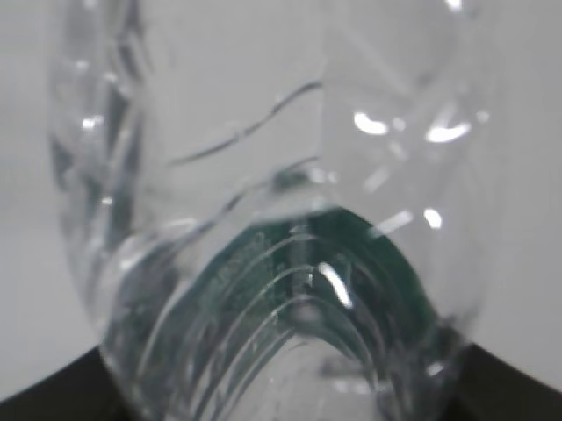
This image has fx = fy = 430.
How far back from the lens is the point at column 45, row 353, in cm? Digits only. 40.7
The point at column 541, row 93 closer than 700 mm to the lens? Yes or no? yes
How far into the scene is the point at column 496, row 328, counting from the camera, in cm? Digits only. 29.3
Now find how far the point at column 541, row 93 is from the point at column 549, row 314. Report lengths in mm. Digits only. 146
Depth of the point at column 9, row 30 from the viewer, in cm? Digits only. 28.5
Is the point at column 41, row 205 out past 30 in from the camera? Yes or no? no
